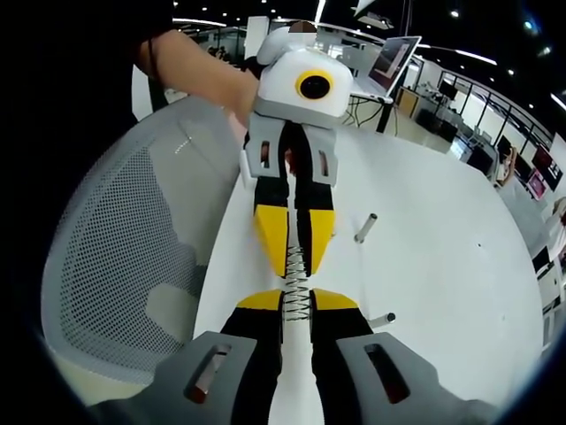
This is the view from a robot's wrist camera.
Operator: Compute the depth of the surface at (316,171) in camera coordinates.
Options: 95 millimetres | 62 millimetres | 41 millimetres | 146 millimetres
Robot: 146 millimetres
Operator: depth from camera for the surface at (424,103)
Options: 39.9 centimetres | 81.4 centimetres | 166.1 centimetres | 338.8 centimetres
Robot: 338.8 centimetres
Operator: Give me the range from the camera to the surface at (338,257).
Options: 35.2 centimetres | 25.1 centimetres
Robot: 25.1 centimetres
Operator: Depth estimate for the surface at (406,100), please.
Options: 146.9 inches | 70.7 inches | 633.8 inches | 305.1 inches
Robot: 146.9 inches
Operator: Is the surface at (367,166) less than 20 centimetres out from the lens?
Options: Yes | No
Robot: No
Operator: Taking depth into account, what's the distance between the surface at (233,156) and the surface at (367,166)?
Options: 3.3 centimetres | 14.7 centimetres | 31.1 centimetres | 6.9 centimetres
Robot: 31.1 centimetres
